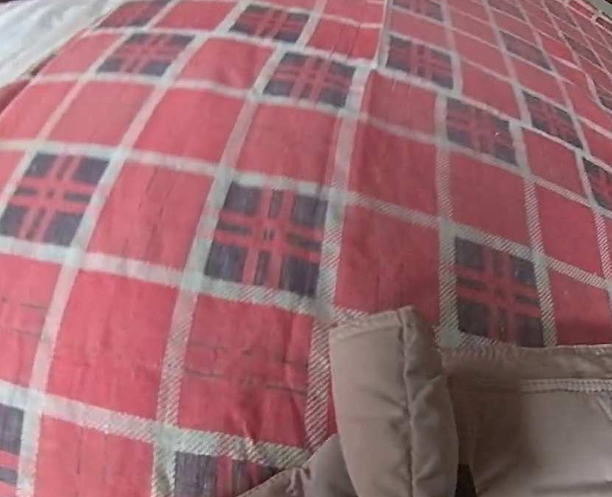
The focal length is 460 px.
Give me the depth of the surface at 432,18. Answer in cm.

32.0

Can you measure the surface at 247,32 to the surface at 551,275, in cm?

22.1

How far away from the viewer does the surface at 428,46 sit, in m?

0.286

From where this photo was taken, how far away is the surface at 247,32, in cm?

25.7

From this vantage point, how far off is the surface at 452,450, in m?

0.083

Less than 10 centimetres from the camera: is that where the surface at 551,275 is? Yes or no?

No.

